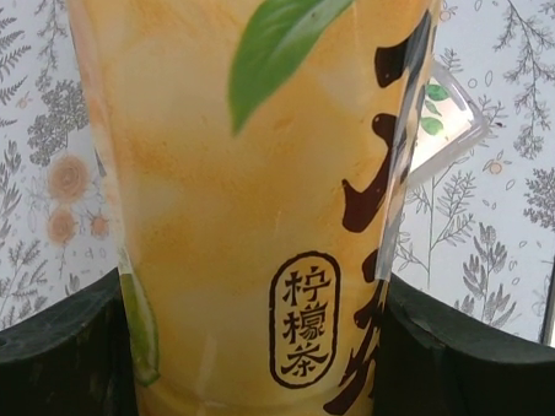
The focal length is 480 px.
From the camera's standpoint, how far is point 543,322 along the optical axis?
319 millimetres

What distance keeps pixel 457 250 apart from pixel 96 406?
0.971 ft

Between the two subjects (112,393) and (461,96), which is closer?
(112,393)

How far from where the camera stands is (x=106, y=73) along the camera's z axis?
0.206 feet

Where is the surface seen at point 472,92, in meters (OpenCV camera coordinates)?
(0.137, -0.082, 0.344)

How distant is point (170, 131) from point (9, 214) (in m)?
0.426

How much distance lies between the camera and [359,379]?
0.095 m

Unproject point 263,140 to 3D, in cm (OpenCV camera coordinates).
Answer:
(-0.2, -0.9, 6.1)

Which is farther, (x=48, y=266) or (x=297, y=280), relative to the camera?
(x=48, y=266)

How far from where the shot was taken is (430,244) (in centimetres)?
33.9

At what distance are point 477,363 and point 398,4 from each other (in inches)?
1.84

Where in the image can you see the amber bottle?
[232, 206]

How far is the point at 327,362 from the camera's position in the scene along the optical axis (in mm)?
85

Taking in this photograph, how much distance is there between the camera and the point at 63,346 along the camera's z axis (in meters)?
0.069

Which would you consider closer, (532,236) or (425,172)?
(425,172)

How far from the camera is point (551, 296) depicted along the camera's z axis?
0.319 meters

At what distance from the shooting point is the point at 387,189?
74mm
